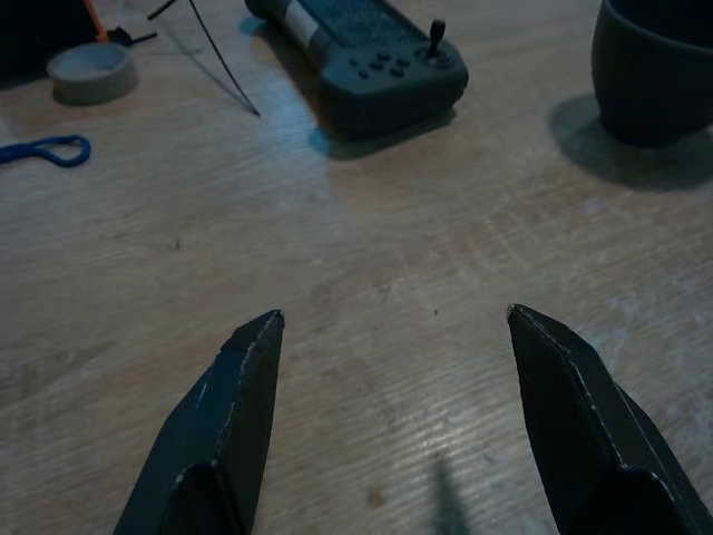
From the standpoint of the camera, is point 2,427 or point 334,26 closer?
point 2,427

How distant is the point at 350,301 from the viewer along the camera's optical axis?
19.0cm

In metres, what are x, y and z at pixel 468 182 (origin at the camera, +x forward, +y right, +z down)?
(0.241, 0.058, -0.045)

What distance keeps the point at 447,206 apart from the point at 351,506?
0.145m

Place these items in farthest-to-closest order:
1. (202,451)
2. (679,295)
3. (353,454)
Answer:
(679,295) → (353,454) → (202,451)

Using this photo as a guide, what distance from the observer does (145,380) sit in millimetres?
168

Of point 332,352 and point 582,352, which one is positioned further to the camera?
point 332,352

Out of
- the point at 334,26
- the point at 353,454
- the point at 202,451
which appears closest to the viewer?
the point at 202,451

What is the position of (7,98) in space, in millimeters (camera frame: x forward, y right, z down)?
(284, -222, -106)

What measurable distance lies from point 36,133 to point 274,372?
0.253 meters

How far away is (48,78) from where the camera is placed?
11.85 inches

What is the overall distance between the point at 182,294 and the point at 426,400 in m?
0.109

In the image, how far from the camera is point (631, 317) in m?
0.188

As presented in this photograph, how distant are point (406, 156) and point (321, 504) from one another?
18.2 centimetres

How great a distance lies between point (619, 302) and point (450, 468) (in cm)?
10.6

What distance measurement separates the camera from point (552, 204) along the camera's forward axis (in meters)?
0.231

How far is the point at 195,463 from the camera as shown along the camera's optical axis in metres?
0.063

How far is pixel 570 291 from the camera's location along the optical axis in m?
0.195

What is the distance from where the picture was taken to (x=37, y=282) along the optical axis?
7.59 inches

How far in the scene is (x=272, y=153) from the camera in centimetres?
25.3

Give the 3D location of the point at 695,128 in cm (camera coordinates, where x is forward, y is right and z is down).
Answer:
(23.9, 17.9, -7.4)

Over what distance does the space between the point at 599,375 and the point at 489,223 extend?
0.499 feet

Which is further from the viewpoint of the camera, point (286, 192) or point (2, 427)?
point (286, 192)
